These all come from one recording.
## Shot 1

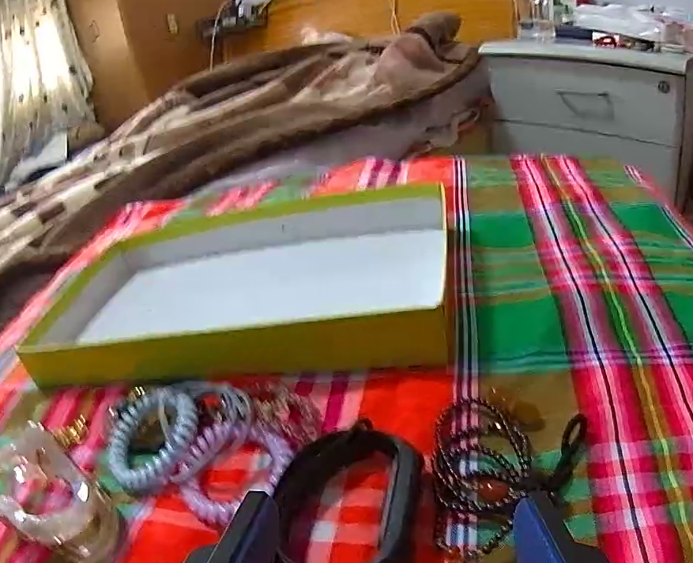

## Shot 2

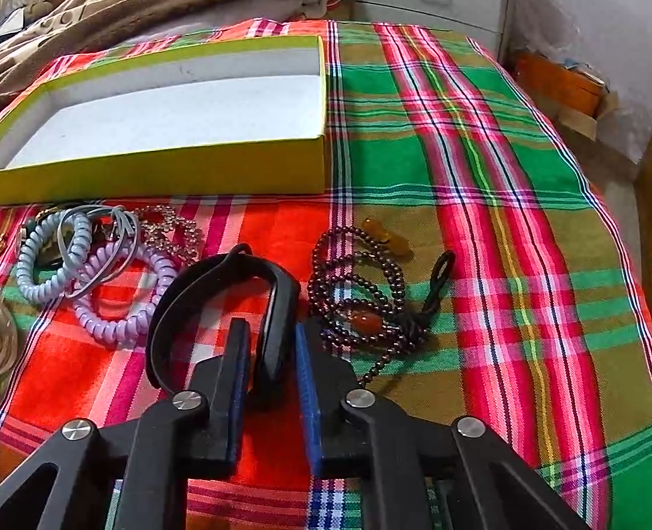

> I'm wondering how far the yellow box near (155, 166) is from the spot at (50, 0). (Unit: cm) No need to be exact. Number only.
268
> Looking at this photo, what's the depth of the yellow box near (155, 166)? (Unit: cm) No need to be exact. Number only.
16
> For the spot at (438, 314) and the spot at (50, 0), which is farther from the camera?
spot at (50, 0)
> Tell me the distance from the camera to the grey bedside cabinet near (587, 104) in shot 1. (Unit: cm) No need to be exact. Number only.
79
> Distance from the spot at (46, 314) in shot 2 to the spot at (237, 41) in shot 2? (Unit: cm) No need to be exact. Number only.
24
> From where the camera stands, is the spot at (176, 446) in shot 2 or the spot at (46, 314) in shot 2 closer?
spot at (176, 446) in shot 2
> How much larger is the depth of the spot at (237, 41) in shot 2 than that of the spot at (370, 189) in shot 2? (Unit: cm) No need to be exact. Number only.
6
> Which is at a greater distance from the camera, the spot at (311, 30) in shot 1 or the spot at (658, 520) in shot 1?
spot at (311, 30) in shot 1
